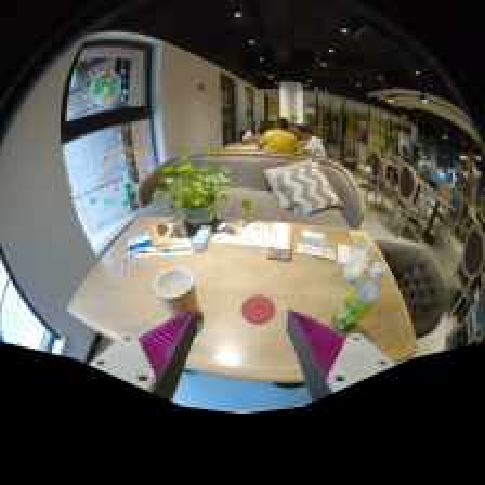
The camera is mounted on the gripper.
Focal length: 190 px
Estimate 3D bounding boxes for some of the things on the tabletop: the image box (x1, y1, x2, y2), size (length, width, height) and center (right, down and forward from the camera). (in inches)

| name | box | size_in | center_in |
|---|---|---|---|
| white paper cup | [154, 268, 199, 316] | [3.8, 3.7, 5.1] | [-5.9, 5.5, 16.6] |

